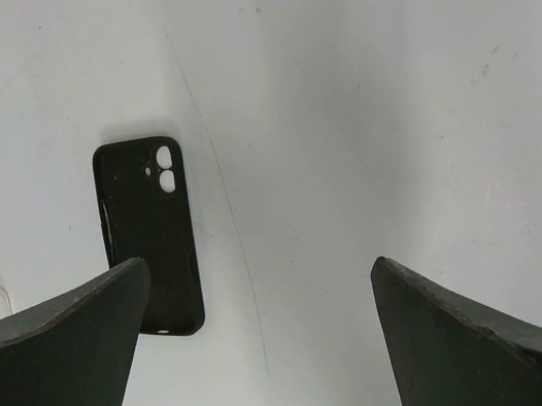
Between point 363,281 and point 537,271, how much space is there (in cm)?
9.6

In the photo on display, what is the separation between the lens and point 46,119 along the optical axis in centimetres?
33.6

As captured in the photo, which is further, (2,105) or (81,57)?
(2,105)

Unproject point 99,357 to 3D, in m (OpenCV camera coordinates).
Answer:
(-0.046, 0.041, 0.104)

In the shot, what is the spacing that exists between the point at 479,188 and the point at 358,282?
0.298 feet

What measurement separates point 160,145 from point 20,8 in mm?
175

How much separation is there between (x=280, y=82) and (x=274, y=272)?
12.6cm

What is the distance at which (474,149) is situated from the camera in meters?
0.23

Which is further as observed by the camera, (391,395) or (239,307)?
(239,307)

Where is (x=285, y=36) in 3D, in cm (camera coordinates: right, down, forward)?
(0.9, -10.3, 25.5)

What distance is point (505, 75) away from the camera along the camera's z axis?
21.6 centimetres

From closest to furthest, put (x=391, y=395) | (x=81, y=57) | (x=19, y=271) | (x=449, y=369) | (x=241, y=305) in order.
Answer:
(x=449, y=369), (x=391, y=395), (x=241, y=305), (x=81, y=57), (x=19, y=271)

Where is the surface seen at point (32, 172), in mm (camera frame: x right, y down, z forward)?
(-211, -27, 351)

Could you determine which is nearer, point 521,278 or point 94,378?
point 94,378

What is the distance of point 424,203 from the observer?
0.24 meters

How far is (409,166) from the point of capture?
0.783 feet

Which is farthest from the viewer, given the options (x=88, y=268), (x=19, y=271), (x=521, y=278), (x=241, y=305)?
(x=19, y=271)

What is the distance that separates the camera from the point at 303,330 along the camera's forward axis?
276mm

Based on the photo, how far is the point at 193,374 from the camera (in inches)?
12.41

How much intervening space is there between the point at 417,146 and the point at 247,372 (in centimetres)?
19.9

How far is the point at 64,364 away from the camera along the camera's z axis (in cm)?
8.5

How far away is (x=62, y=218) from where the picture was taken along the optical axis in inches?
13.57

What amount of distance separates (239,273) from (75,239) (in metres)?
0.16
